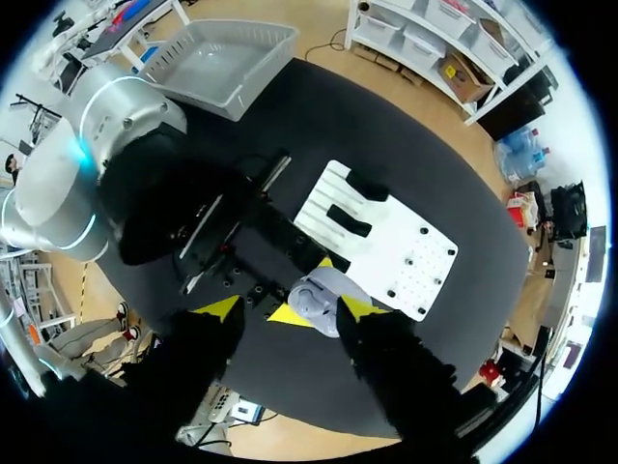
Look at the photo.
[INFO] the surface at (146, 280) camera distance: 32.2 centimetres
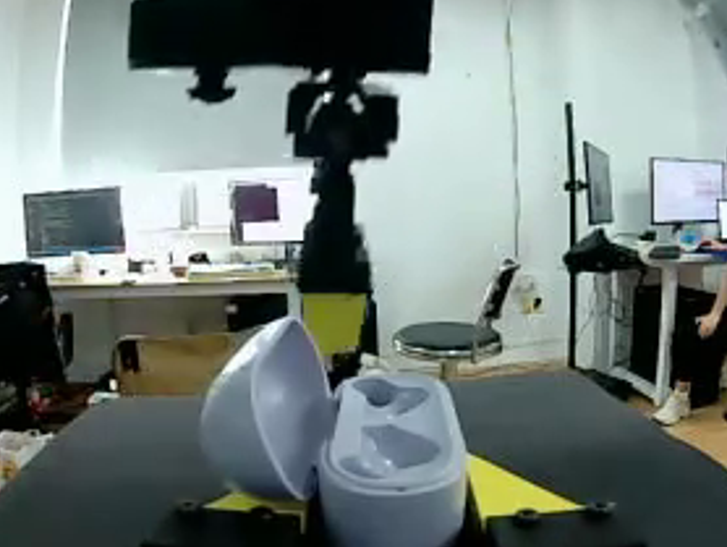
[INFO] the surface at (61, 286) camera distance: 215.9 centimetres
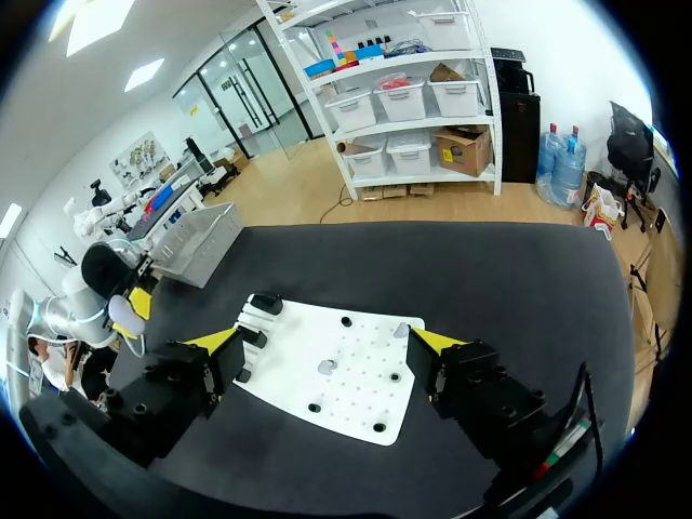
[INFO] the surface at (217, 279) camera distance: 48.4 centimetres
